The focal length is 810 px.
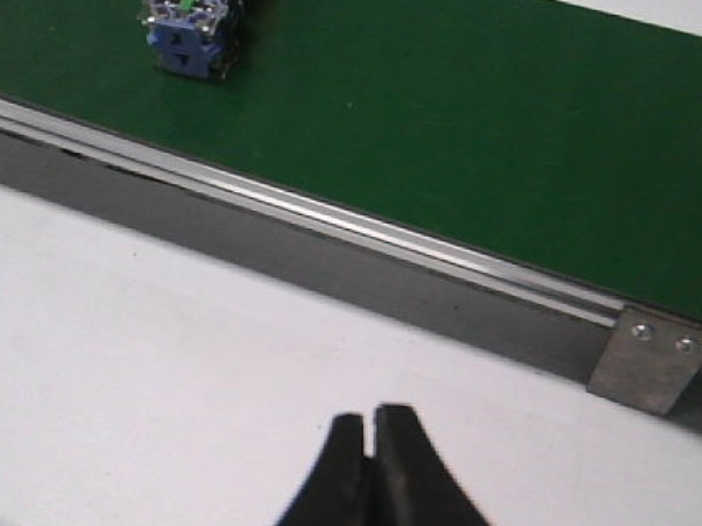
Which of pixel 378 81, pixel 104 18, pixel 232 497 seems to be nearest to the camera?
pixel 232 497

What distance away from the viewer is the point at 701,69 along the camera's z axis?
346 millimetres

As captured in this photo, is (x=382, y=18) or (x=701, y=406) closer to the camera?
(x=701, y=406)

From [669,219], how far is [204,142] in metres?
0.18

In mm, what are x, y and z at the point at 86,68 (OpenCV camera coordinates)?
(-114, -84, 351)

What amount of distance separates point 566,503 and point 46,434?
20.8 cm

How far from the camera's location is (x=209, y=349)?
35.3 cm

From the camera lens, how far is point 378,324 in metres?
0.36

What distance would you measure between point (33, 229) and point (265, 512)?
17.7 cm

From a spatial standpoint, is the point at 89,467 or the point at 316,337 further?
the point at 316,337

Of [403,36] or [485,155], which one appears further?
[403,36]

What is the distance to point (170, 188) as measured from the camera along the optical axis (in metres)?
0.34

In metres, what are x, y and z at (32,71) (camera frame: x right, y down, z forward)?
(-0.136, -0.082, 0.350)

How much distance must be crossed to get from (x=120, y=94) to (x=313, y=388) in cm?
14.8

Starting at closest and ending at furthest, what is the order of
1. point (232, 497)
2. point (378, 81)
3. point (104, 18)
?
point (232, 497) → point (378, 81) → point (104, 18)

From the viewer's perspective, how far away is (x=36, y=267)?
14.81 inches

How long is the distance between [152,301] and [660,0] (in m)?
0.34

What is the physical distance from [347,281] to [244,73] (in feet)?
0.33

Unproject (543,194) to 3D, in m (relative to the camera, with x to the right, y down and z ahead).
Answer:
(0.074, -0.026, 0.311)

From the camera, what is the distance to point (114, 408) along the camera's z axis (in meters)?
0.34

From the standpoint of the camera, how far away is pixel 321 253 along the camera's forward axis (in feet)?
1.12

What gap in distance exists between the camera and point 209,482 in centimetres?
32.1

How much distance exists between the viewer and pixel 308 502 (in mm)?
87
